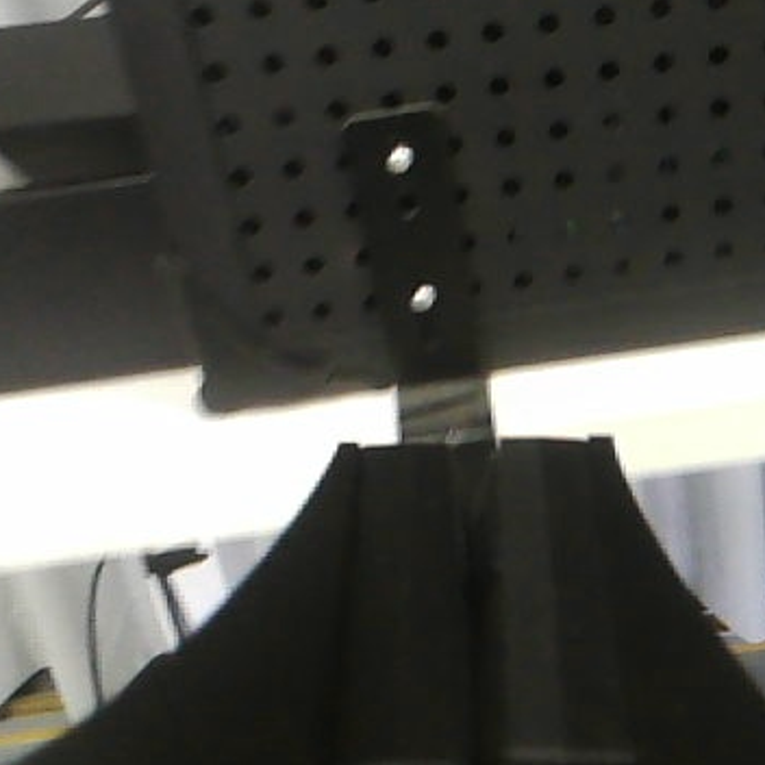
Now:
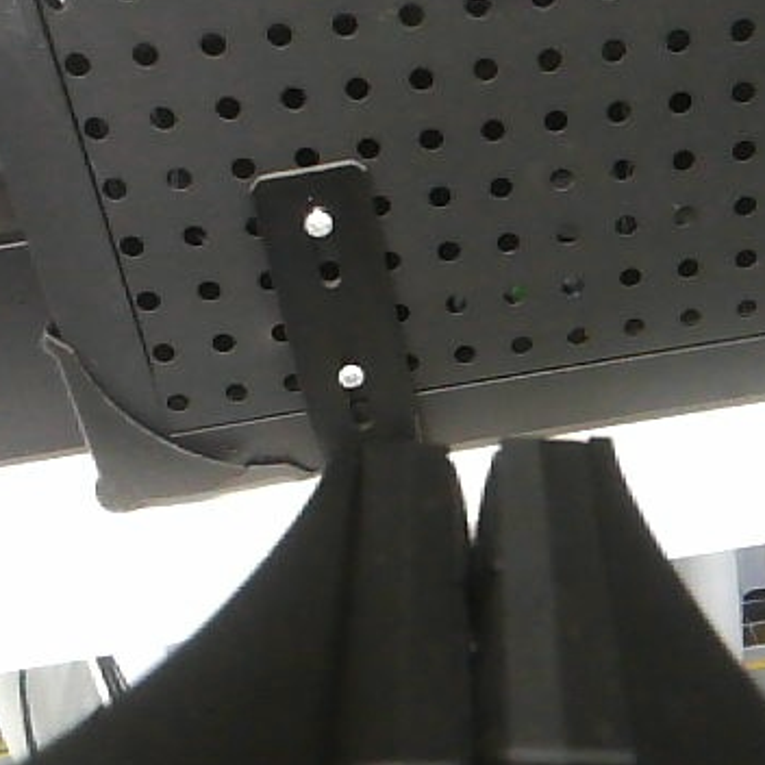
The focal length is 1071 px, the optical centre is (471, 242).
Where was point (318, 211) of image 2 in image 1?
[399, 150]
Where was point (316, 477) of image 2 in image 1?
[391, 387]
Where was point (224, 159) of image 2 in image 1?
[322, 101]
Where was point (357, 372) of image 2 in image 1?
[428, 296]
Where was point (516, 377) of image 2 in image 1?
[566, 303]
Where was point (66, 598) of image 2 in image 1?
[174, 486]
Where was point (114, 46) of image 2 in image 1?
[233, 1]
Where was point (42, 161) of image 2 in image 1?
[168, 101]
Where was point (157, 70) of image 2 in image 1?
[269, 22]
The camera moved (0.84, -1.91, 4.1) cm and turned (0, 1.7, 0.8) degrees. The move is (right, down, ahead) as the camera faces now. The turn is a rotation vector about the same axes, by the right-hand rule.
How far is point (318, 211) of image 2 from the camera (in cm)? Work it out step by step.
Match in image 1: (399, 150)
Lens distortion: small
Without the rotation = (399, 150) rotated by (0, -1.7, -0.8) degrees = (366, 151)
Disparity in y = 151 - 211 = -60 px
Pixels from centre = 151 - 242 = -91 px
Depth = (focal length * move down - pixels from centre * move ahead) / disparity = (1071 * (-1.91) - (-91) * 4.1) / (-60) = (-2045.61 - (-373.1)) / (-60) = -1672.51 / (-60) = 27.9 cm
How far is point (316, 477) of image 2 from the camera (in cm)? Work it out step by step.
Match in image 1: (391, 387)
Lens distortion: small
Without the rotation = (391, 387) rotated by (0, -1.7, -0.8) degrees = (361, 389)
Disparity in y = 389 - 477 = -88 px
Pixels from centre = 389 - 242 = 147 px
Depth = (focal length * move down - pixels from centre * move ahead) / disparity = (1071 * (-1.91) - 147 * 4.1) / (-88) = (-2045.61 - 602.7) / (-88) = -2648.31 / (-88) = 30.1 cm
